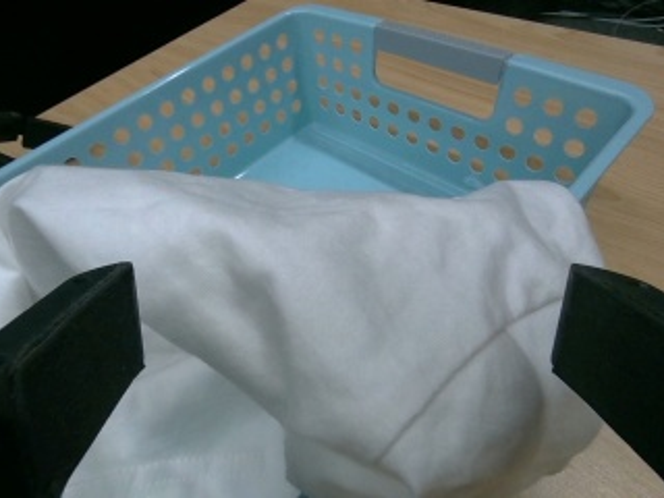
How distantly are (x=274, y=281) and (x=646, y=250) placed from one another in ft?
0.736

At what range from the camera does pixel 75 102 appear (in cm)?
41.2

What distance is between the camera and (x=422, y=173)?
0.940ft

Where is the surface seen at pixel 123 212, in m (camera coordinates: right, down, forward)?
(-0.052, -0.009, 0.108)

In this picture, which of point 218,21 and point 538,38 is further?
point 218,21

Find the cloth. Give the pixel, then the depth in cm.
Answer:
(314, 301), 9.4 cm

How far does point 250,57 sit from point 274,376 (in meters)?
0.232

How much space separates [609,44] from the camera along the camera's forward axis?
1.202 ft

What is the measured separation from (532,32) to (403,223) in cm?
36.5

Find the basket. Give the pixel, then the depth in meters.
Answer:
(532, 115), 0.219 meters

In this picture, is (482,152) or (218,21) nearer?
(482,152)

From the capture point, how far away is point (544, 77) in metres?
0.207

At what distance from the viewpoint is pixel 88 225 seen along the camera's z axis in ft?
0.361

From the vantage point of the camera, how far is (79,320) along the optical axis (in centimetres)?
6.6

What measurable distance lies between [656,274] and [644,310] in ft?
0.627

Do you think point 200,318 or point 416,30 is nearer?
point 200,318

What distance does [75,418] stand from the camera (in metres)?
0.065

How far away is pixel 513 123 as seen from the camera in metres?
0.229

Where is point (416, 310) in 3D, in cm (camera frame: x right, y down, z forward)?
(1.8, 1.3, 9.9)
